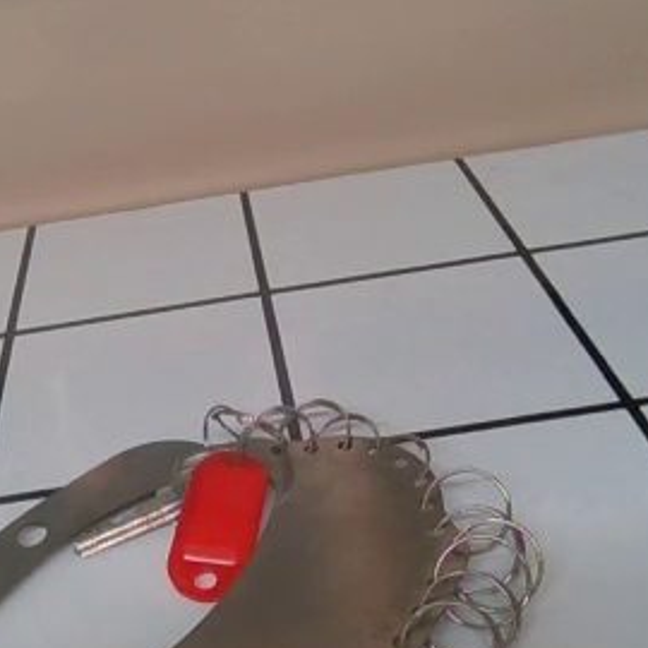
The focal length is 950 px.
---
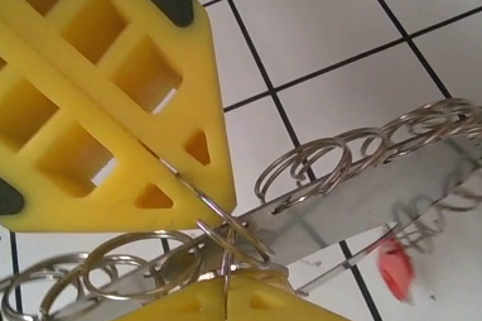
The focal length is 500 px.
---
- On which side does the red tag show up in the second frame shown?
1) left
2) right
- 2) right
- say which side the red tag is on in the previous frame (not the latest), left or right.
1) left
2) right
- 1) left
